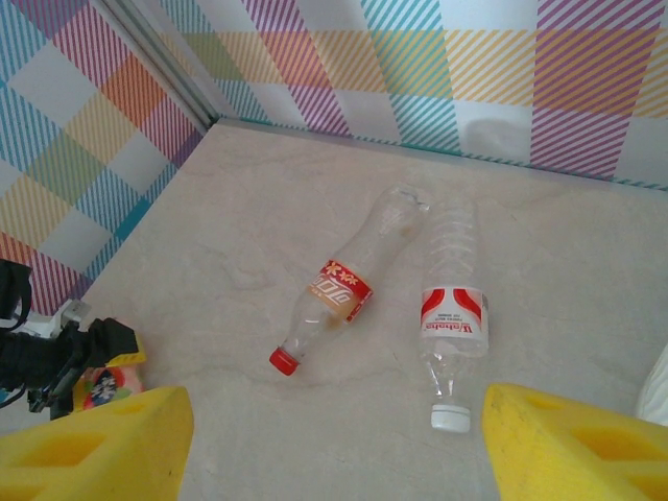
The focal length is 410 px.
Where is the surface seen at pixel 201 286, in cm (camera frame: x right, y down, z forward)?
(-18.0, 4.9, 57.9)

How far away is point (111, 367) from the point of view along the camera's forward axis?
1.586ft

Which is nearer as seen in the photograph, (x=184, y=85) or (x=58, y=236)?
(x=58, y=236)

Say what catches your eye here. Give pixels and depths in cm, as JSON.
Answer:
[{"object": "white-capped bottle", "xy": [452, 313], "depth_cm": 36.5}, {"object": "red-capped bottle", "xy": [339, 293], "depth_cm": 42.5}]

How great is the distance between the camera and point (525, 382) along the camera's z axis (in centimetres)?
37.3

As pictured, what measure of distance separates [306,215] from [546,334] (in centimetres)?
32.9

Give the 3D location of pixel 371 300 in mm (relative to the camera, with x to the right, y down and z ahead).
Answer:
(48, 55, 472)

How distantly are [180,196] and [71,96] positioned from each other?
0.22 metres

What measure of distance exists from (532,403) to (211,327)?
0.50m

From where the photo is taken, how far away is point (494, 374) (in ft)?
1.27

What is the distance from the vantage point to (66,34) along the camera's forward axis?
598mm

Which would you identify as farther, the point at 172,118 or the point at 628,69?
the point at 172,118

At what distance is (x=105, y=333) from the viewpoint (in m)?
0.48

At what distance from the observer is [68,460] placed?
0.236 feet

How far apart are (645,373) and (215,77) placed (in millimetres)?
707

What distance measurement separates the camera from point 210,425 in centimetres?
46.8

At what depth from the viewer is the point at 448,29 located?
40.2 cm

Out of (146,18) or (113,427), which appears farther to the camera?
(146,18)
